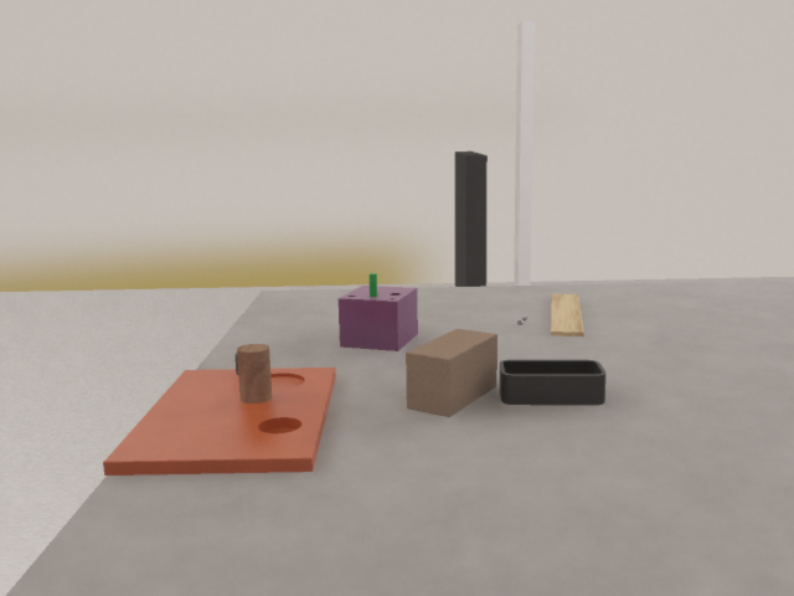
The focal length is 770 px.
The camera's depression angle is 12 deg.
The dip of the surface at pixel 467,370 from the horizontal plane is 90 deg.
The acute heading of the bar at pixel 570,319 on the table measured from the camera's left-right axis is 79 deg.
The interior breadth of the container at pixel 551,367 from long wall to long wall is 3.7 cm.
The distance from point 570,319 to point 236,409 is 42.2 cm.
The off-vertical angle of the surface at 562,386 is 0 deg.
